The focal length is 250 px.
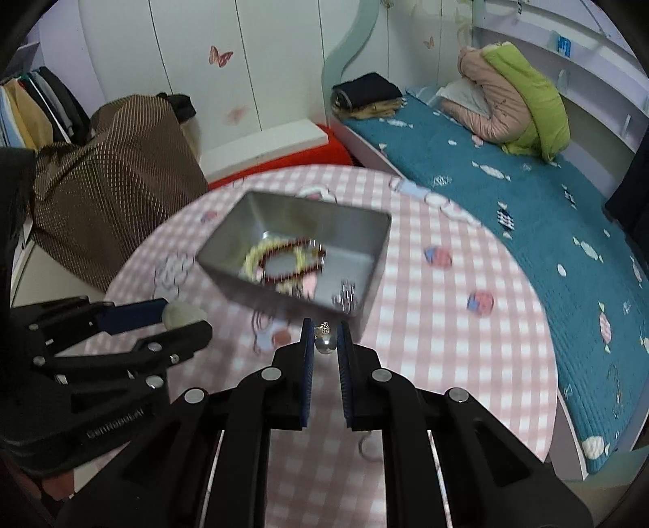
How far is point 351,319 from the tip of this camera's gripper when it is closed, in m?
0.03

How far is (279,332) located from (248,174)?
0.98m

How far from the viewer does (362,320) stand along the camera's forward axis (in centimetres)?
17.3

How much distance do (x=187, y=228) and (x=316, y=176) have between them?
0.20m

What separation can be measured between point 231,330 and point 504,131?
4.098 ft

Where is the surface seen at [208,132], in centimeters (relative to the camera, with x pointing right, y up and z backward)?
(-61.3, 70.1, -109.7)

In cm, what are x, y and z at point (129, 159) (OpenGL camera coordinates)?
(-50.1, 27.1, -45.7)

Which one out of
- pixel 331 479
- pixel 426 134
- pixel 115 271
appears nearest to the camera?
pixel 331 479

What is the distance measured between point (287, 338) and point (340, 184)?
216 mm

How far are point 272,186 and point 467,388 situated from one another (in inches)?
13.47

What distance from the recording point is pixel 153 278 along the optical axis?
0.27 meters

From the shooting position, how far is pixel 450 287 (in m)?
0.22

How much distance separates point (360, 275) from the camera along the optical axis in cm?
24.2

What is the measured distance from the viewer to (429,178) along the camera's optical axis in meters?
0.76

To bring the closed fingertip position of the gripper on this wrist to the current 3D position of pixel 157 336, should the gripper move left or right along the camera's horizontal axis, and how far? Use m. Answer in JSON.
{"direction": "left", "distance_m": 0.085}

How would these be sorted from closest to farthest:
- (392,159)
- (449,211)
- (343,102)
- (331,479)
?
(331,479) < (449,211) < (392,159) < (343,102)

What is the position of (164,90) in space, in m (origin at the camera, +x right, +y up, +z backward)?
(-0.785, 0.852, -0.814)

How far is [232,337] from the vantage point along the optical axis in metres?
0.22

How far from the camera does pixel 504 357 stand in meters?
0.17

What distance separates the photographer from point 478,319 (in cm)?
19.9

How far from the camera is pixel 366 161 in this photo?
3.436 feet

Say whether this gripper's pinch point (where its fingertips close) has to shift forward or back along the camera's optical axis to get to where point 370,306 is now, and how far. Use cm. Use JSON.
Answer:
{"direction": "forward", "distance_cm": 6.6}

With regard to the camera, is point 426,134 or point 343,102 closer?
point 426,134

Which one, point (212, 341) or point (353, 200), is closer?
point (212, 341)

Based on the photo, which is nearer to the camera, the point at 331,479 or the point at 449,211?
the point at 331,479

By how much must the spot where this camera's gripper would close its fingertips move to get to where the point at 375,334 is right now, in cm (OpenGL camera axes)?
(4.4, -2.4, -7.9)

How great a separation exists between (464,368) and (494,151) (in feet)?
3.69
